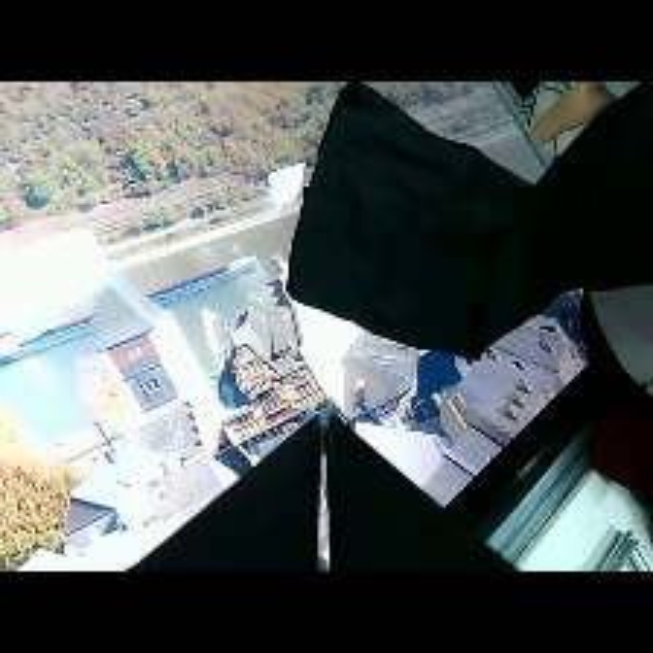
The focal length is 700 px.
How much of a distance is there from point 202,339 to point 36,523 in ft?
0.687

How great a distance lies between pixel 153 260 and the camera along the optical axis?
0.630 m

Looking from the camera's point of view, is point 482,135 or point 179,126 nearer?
point 179,126

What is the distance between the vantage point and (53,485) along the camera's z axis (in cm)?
51.8

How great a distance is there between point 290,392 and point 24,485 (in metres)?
0.252

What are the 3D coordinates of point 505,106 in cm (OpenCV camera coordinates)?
(30.7, -35.3, 106.7)

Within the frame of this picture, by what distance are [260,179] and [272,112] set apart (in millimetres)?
96

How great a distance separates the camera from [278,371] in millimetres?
664

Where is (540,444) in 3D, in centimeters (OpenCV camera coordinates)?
(28.8, 13.0, 85.4)

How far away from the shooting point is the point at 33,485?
510 mm

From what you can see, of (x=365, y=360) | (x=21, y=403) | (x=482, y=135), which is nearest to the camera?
(x=21, y=403)

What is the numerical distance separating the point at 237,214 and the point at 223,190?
0.028m

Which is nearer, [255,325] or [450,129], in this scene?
[255,325]

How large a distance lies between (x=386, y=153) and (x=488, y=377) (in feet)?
0.950

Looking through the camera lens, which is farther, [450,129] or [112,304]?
[450,129]

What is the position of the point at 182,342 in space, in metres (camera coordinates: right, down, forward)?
(-0.107, 0.004, 0.617)

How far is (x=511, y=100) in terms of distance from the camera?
3.548 ft

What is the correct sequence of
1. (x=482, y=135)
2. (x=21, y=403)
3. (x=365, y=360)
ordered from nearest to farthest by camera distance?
(x=21, y=403)
(x=365, y=360)
(x=482, y=135)

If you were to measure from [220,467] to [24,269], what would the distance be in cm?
22.8

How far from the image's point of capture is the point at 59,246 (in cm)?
58.5

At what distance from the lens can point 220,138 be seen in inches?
28.49

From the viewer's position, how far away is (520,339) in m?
0.896

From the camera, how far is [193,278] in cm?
64.7
